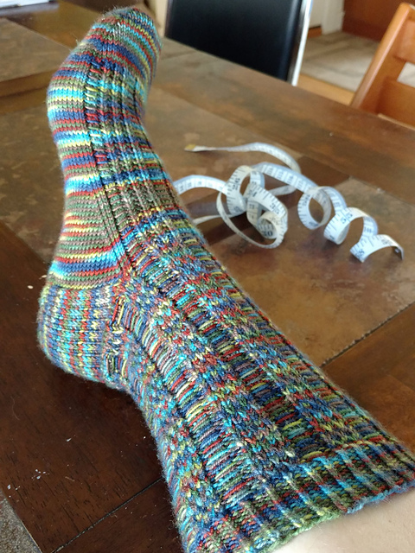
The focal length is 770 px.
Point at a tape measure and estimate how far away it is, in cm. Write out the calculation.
Position in the image: (275, 209)
Opposite edges: (178, 180), (403, 251)
Apparent span = √((403 - 178)² + (251 - 180)²) = 236 px
Physical span ≈ 25.0 cm
Depth = focal length · physical span / apparent span = 770 · 25.0 / 236 = 81.6 cm
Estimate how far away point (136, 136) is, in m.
0.729
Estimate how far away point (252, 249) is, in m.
0.764
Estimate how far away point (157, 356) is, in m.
0.616
